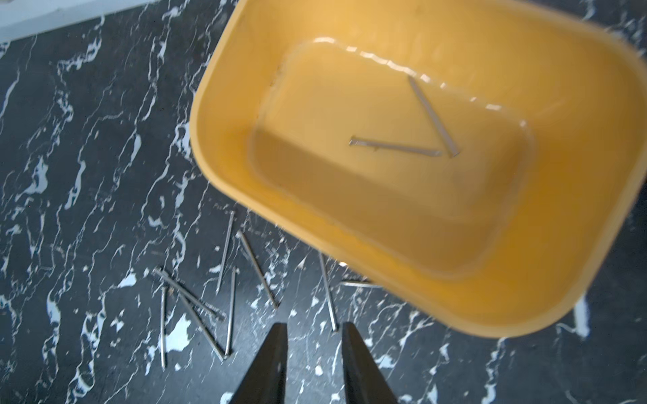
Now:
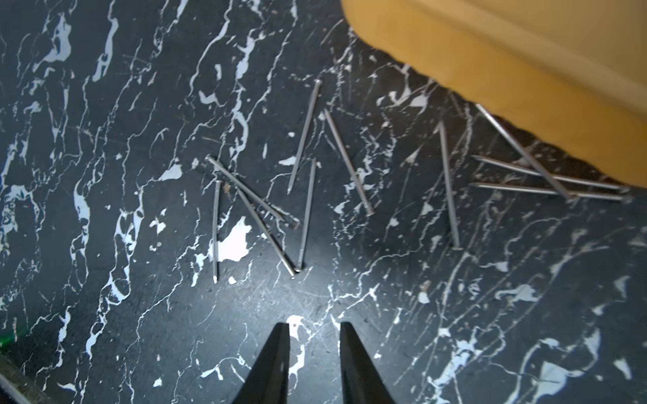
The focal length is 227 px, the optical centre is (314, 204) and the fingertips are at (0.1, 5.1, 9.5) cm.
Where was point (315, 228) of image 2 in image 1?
[238, 320]
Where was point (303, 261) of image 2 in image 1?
[230, 347]
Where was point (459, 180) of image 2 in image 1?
[334, 279]
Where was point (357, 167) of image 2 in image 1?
[264, 272]
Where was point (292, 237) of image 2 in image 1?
[222, 328]
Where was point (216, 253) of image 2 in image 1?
[164, 345]
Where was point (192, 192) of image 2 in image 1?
[144, 295]
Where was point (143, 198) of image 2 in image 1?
[105, 302]
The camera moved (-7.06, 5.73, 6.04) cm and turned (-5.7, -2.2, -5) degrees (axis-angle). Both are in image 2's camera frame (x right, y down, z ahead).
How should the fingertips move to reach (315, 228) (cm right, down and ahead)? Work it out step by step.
Same point in image 1: (238, 320)
Lens distortion: small
With the camera's turn undone = (238, 320) rotated by (5.7, 2.2, 5) degrees = (242, 285)
Shift in x = 242 - 315 = -73 px
Pixels from centre = 242 - 314 = -72 px
Depth = (focal length · move right - pixels from centre · move ahead) / shift = (227 · (-7.06) - (-72) · 6.04) / (-73) = (-1602.62 - (-434.88)) / (-73) = -1167.74 / (-73) = 16.0 cm
Right of the camera = (x - centre x) · depth / focal length = (315 - 314) · 16.0 / 227 = 0.1 cm
Down from the camera = (y - centre y) · depth / focal length = (228 - 204) · 16.0 / 227 = 1.7 cm
Offset = (right, down, depth) - fingertips = (0.1, 1.7, 16.0) - (0.1, 5.1, 9.5) = (0.0, -3.4, 6.5) cm
Is that point where the fingertips would close? no
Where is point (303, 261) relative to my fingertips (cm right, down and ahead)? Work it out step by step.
Same point in image 1: (230, 347)
Lens distortion: small
With the camera's turn undone = (230, 347) rotated by (5.7, 2.2, 5) degrees = (234, 309)
Shift in x = 234 - 303 = -69 px
Pixels from centre = 234 - 314 = -80 px
Depth = (focal length · move right - pixels from centre · move ahead) / shift = (227 · (-7.06) - (-80) · 6.04) / (-69) = (-1602.62 - (-483.2)) / (-69) = -1119.42 / (-69) = 16.2 cm
Right of the camera ≈ -0.7 cm
Down from the camera ≈ 3.8 cm
Offset = (right, down, depth) - fingertips = (-0.7, 3.8, 16.2) - (0.1, 5.1, 9.5) = (-0.8, -1.3, 6.7) cm
Is that point where the fingertips would close? no
